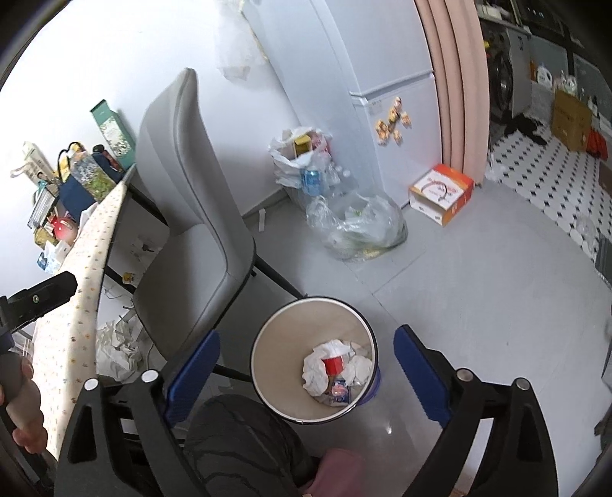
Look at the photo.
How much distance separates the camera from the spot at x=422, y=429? Around 526 mm
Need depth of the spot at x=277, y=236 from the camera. Around 1209 mm
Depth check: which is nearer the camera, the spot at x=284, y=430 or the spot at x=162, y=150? The spot at x=284, y=430
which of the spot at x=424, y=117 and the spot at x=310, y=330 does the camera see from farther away The spot at x=424, y=117
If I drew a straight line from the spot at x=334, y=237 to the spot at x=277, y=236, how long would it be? Around 406 mm
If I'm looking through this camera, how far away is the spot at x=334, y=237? Around 893 mm
